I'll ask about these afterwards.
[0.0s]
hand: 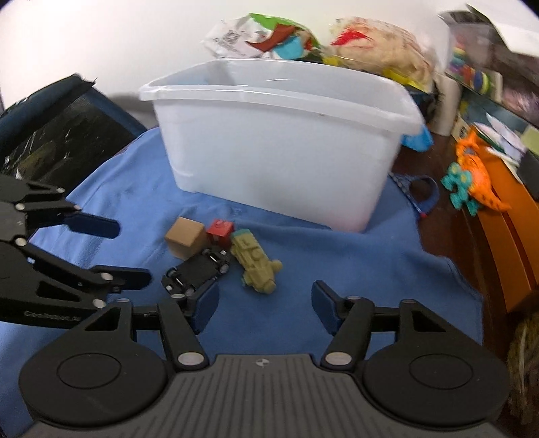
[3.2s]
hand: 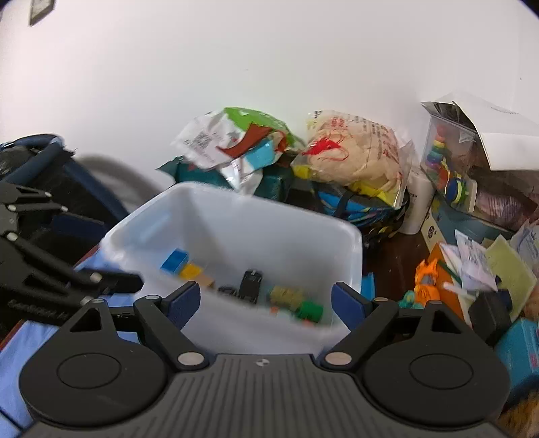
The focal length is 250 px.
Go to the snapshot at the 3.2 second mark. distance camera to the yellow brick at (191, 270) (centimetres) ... 36
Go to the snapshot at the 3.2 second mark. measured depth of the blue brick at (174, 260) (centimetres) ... 36
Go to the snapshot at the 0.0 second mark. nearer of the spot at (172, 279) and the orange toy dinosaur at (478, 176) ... spot at (172, 279)
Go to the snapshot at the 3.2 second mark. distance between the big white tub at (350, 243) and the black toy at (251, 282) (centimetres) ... 16
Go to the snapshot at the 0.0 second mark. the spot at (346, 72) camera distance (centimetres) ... 27
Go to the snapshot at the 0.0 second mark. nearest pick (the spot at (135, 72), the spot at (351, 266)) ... spot at (351, 266)
